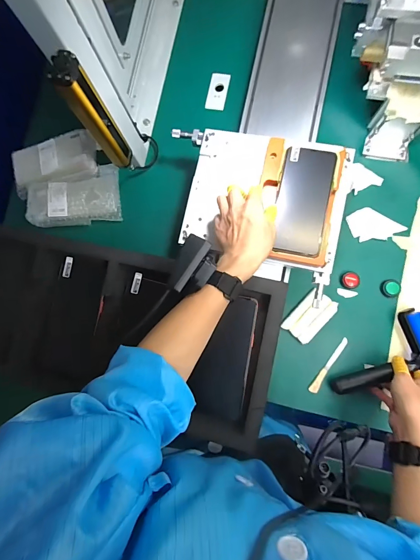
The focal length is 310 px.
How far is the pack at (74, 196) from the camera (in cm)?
63.2
